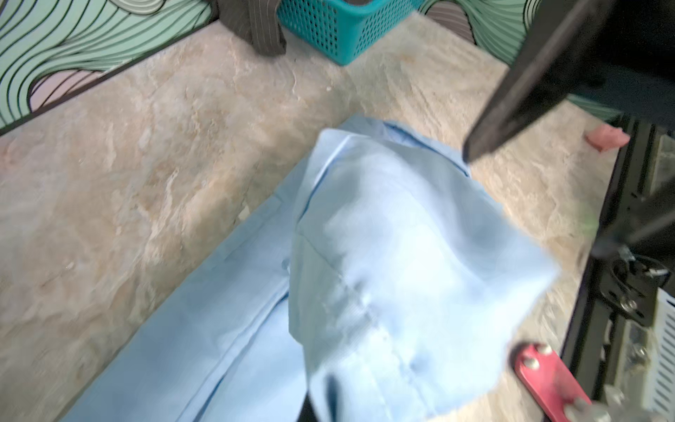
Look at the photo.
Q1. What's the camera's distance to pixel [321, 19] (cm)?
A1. 37.0 cm.

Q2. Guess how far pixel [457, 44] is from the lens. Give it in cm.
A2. 49.1 cm.

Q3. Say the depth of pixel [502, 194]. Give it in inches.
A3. 14.1 in.

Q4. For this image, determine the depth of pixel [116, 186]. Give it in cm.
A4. 30.2 cm.

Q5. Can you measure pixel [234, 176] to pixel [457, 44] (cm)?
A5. 51.4 cm.

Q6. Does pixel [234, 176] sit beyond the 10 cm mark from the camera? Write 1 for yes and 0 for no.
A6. 1

